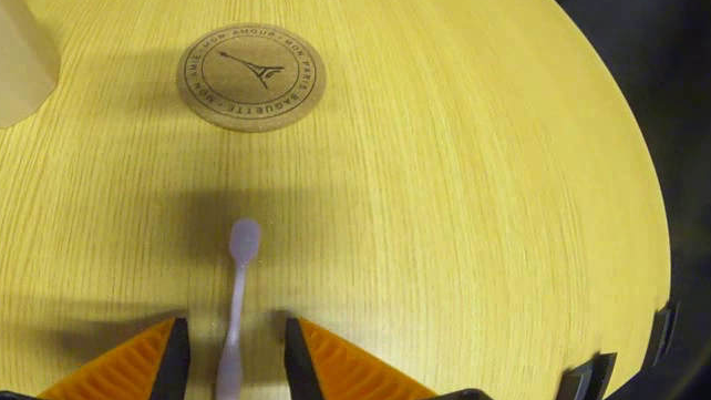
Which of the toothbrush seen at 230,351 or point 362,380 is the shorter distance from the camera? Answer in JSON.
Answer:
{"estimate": "point 362,380"}
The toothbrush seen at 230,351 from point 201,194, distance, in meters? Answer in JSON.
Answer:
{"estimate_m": 0.088}
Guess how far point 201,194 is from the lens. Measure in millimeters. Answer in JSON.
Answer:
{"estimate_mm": 163}
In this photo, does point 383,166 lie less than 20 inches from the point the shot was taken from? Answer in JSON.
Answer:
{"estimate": true}
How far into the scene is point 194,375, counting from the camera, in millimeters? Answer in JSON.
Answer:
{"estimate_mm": 132}
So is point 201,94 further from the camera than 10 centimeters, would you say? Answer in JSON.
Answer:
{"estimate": true}
